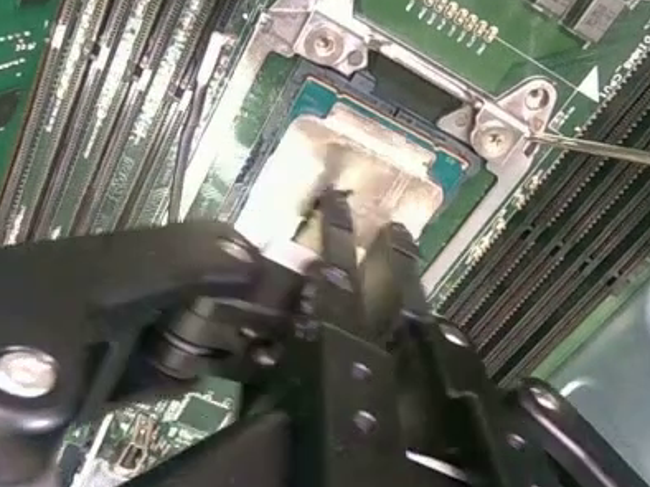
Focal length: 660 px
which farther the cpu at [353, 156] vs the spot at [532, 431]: cpu at [353, 156]
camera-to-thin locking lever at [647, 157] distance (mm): 124
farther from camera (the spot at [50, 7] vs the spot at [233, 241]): spot at [50, 7]
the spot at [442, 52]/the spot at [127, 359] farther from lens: spot at [442, 52]
